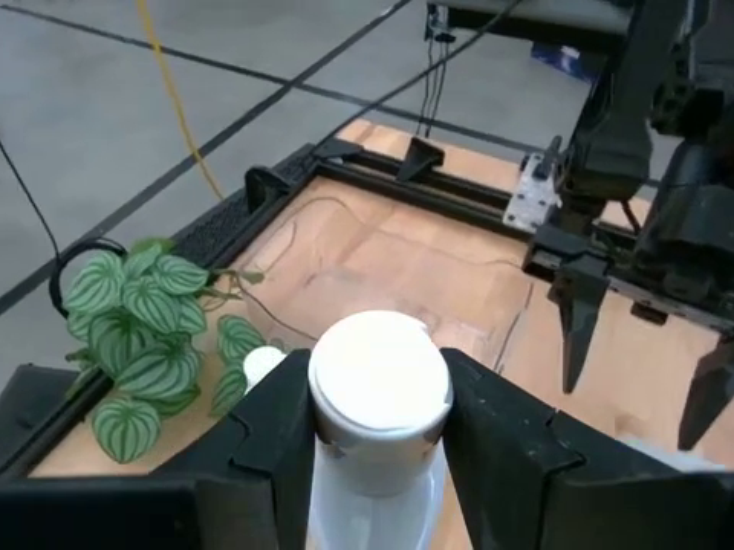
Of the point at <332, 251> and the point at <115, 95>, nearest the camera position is the point at <332, 251>.
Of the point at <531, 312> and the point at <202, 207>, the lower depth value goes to the point at <531, 312>.
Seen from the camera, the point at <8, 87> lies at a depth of 2.68 metres.
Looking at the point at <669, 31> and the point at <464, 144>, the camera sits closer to the point at <669, 31>.
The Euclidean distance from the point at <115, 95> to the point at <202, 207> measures 1.22 metres.
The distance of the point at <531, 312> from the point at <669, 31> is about 0.31 metres.
